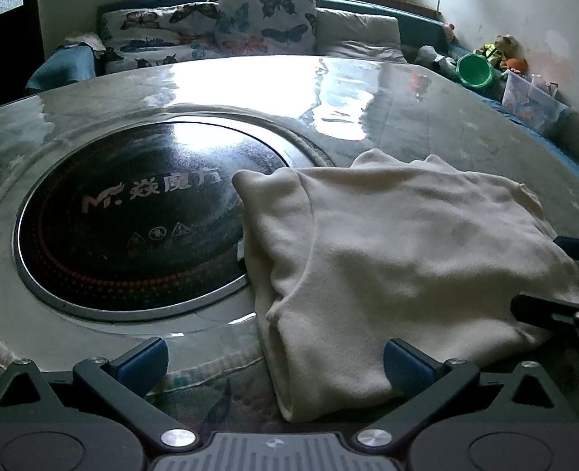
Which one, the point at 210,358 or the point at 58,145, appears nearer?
the point at 210,358

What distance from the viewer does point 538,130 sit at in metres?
1.473

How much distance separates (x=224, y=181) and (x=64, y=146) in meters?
0.199

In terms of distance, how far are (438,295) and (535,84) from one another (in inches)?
80.71

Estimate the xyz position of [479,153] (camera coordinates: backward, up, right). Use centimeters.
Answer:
(-37.5, 10.9, 24.4)

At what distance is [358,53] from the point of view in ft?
5.564

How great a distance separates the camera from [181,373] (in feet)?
0.489

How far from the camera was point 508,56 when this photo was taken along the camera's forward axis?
169.4 cm

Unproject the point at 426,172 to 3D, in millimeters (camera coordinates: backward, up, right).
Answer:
(-249, 51, 109)

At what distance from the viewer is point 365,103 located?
42.4 cm

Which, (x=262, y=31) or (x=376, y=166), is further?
(x=262, y=31)

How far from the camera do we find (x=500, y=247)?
20.2 centimetres

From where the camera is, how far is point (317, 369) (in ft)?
0.440

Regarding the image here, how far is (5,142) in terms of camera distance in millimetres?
300

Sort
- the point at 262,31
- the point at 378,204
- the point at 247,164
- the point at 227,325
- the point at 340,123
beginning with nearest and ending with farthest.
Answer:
the point at 227,325, the point at 378,204, the point at 247,164, the point at 340,123, the point at 262,31

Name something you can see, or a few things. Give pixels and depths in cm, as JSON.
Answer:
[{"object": "table", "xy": [433, 122], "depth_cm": 41.6}, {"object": "cream garment", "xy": [402, 258], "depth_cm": 18.7}, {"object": "green bucket", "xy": [476, 70], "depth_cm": 175.3}, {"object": "black round cooktop", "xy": [139, 222], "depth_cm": 22.7}]

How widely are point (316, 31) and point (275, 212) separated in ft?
6.298

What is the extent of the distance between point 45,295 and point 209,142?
0.204 m
